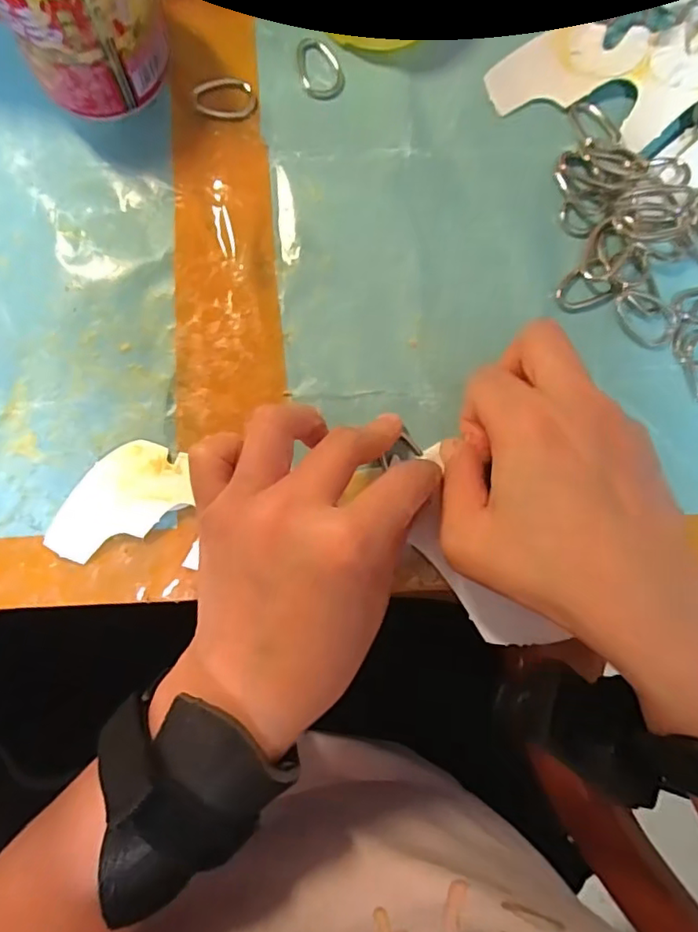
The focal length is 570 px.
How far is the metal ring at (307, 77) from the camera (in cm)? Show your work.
Opposite edges: (308, 38), (330, 100)
True size ≈ 3.1 cm
Size in pixels = sqrt((330 - 308)^2 + (100 - 38)^2) = 66 px
Distance from the camera = focal length * true size / size in pixels = 570 * 3.1 / 66 = 26.8 cm
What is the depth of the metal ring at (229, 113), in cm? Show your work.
Opposite edges: (190, 96), (258, 102)
True size ≈ 3.2 cm
Size in pixels = sqrt((258 - 190)^2 + (102 - 96)^2) = 68 px
Distance from the camera = focal length * true size / size in pixels = 570 * 3.2 / 68 = 26.8 cm
